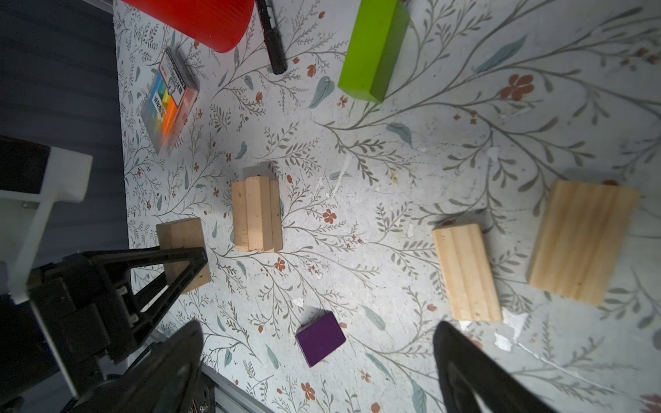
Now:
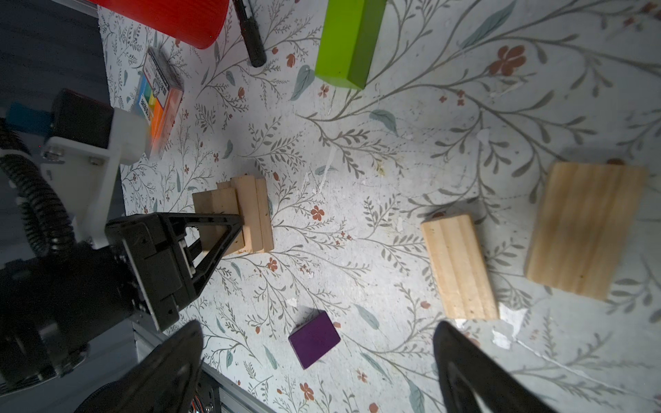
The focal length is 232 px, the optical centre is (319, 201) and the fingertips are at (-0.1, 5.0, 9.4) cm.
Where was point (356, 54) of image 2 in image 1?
[379, 70]
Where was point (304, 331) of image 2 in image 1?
[309, 331]
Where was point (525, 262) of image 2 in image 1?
[528, 269]
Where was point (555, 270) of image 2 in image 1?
[556, 278]
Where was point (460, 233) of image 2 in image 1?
[469, 240]
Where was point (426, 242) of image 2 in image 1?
[436, 248]
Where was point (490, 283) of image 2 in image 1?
[495, 288]
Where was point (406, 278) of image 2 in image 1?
[414, 281]
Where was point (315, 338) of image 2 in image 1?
[319, 338]
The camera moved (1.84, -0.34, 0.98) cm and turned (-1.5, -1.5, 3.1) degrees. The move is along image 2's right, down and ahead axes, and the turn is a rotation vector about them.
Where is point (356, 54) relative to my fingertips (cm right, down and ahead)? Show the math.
In image 1: (379, 70)
Lens distortion: small
Corrected for the turn = (379, 70) rotated by (1.5, 1.5, -3.1) degrees = (379, 58)
Parallax in x = 379 - 356 = 23 px
Pixels from centre = 379 - 319 = 60 px
Depth = (focal length × move right - pixels from centre × move ahead) / parallax = (232 × 1.84 - 60 × 0.98) / 23 = (426.88 - 58.8) / 23 = 368.08 / 23 = 16.0 cm
Right of the camera ≈ 2.6 cm
Down from the camera ≈ -9.5 cm
From the fingertips = (right, down, depth) - fingertips = (2.6, -9.5, 16.0) - (-0.1, 5.0, 9.4) = (2.7, -14.5, 6.6) cm
Between the fingers? no
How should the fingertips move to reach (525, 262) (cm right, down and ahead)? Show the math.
In image 1: (528, 269)
Lens distortion: small
Corrected for the turn = (528, 269) rotated by (1.5, 1.5, -3.1) degrees = (541, 252)
Parallax in x = 541 - 525 = 16 px
Pixels from centre = 541 - 319 = 222 px
Depth = (focal length × move right - pixels from centre × move ahead) / parallax = (232 × 1.84 - 222 × 0.98) / 16 = (426.88 - 217.56) / 16 = 209.32 / 16 = 13.1 cm
Right of the camera ≈ 11.7 cm
Down from the camera ≈ 3.2 cm
From the fingertips = (right, down, depth) - fingertips = (11.7, 3.2, 13.1) - (-0.1, 5.0, 9.4) = (11.8, -1.8, 3.7) cm
Between the fingers? no
